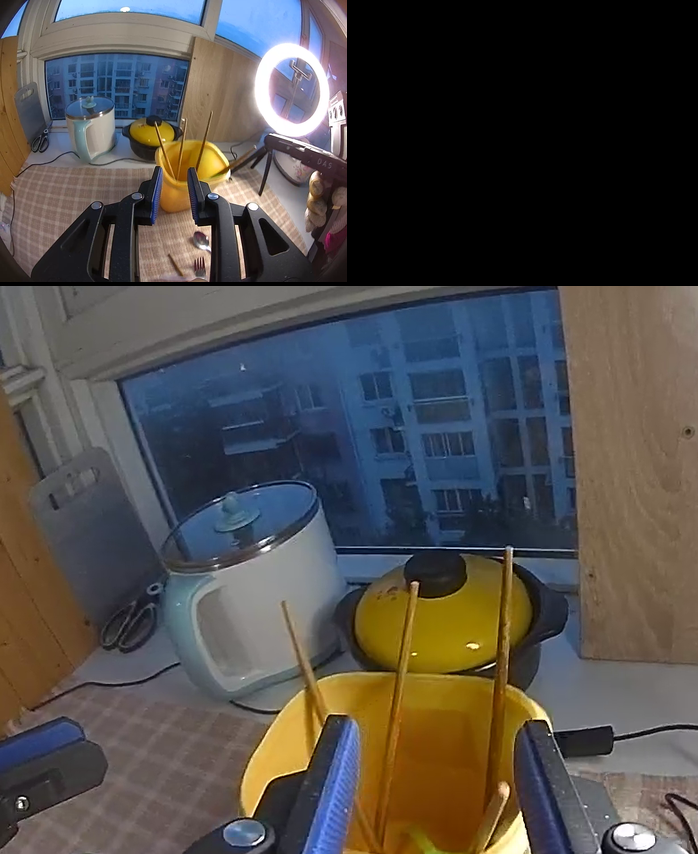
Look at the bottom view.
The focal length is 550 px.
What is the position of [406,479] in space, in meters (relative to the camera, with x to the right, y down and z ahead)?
(0.063, -0.100, 0.604)

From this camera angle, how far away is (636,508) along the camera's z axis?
383 mm

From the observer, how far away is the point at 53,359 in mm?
649

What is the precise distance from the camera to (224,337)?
55.0 cm

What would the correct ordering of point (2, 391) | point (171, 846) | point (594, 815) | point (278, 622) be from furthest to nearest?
point (2, 391)
point (278, 622)
point (171, 846)
point (594, 815)

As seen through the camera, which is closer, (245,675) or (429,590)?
(429,590)

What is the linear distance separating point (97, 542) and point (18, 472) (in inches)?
6.30

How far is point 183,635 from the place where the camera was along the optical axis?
47.7cm

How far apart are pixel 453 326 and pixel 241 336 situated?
0.757 ft

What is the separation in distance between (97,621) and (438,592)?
20.84 inches

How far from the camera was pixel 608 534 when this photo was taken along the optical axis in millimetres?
402

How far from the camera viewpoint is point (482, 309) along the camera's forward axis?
46.1cm

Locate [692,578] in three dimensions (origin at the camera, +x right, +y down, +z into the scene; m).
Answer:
(0.274, 0.006, 0.381)

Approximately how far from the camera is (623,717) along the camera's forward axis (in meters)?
0.392

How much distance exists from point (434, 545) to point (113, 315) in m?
0.485

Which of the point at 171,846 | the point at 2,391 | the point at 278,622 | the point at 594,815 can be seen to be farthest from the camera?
the point at 2,391

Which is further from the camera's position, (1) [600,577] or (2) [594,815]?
(1) [600,577]

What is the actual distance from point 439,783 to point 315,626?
0.246m

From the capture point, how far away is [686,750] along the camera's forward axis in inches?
13.45

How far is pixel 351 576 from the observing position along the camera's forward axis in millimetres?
653

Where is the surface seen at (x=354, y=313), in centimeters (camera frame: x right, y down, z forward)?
(-0.1, -25.8, 51.5)

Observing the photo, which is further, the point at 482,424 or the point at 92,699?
the point at 92,699

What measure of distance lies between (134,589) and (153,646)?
0.145m
